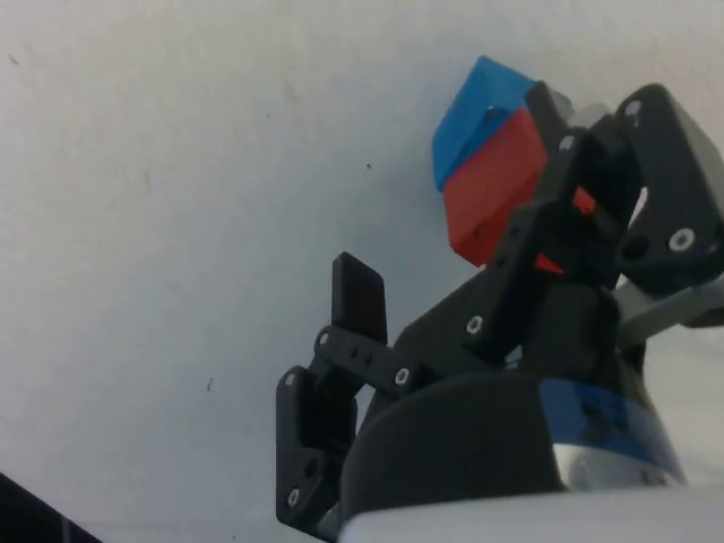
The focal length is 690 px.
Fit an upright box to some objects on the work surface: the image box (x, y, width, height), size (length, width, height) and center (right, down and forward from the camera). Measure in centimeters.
blue block: [432, 57, 103, 134]; [5.4, 2.3, 5.2]; [5.0, -7.2, 31.9] cm

